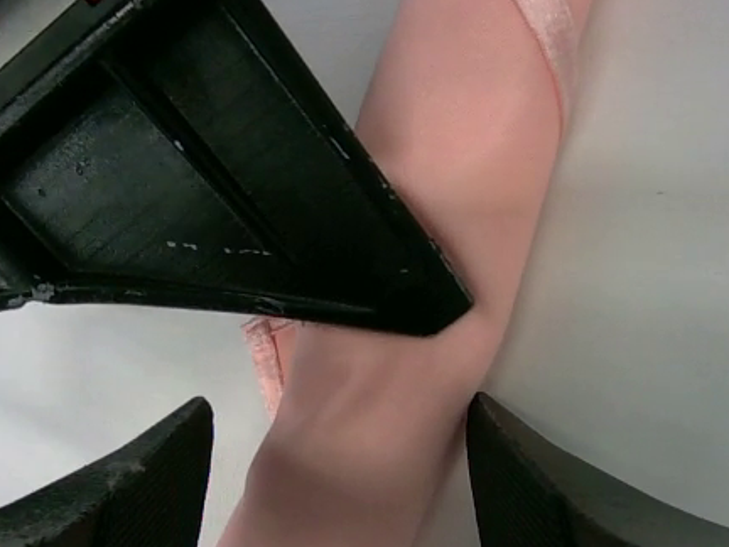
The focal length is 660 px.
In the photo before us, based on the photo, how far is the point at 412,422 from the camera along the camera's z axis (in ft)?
0.47

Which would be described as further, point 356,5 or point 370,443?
point 356,5

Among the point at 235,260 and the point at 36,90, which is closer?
the point at 36,90

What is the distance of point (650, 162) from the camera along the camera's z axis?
5.35 inches

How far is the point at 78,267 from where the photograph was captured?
0.368 ft

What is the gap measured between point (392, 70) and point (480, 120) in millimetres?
23

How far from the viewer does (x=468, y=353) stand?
0.465ft

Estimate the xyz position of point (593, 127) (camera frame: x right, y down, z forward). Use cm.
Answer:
(4.8, -3.1, 14.4)

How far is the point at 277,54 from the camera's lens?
10.7 centimetres

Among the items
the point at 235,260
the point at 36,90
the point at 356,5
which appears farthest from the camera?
the point at 356,5

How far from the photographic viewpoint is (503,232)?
13.9 centimetres

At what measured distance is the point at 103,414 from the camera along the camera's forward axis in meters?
0.25

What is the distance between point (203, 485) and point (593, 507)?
8.1 cm

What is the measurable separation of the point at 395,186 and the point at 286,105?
0.107 ft

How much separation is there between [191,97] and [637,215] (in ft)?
0.29

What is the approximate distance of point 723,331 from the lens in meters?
0.12

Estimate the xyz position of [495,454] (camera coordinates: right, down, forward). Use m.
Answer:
(0.024, 0.033, 0.120)

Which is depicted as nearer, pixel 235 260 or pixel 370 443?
pixel 235 260

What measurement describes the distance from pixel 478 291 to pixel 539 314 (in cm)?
1.7

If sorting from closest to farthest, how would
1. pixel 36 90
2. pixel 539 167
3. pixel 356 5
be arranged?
pixel 36 90 → pixel 539 167 → pixel 356 5

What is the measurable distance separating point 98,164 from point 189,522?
0.222 feet

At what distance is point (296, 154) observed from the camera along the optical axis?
0.12 metres

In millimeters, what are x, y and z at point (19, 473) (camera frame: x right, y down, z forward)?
(-155, 89, 283)
